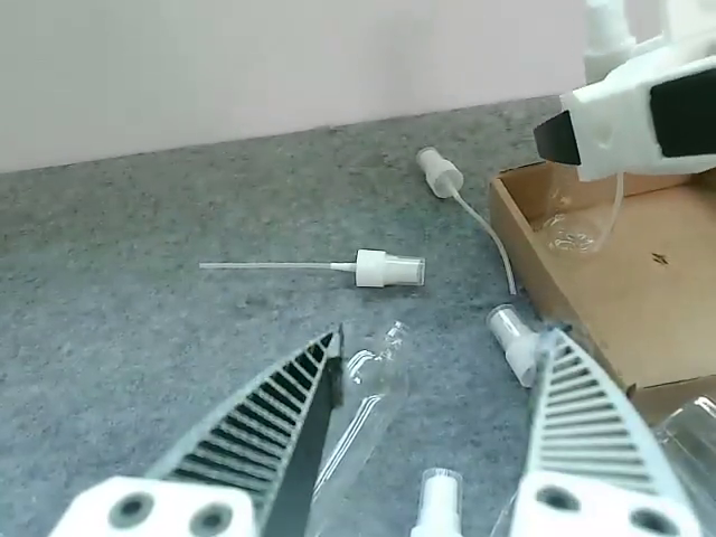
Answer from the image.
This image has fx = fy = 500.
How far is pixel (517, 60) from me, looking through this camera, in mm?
about 424 millimetres
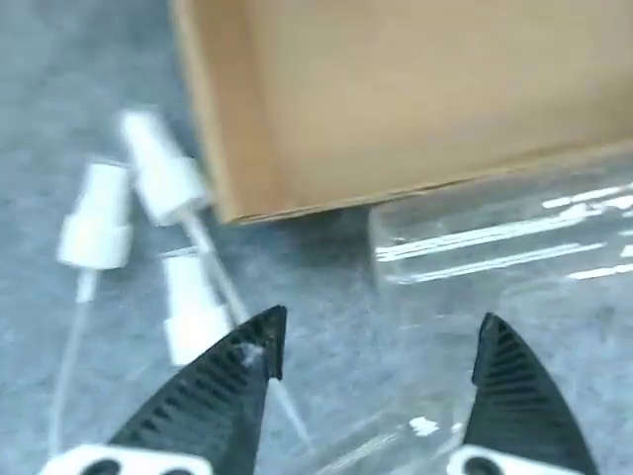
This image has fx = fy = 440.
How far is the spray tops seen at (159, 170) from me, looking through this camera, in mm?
about 160 millimetres
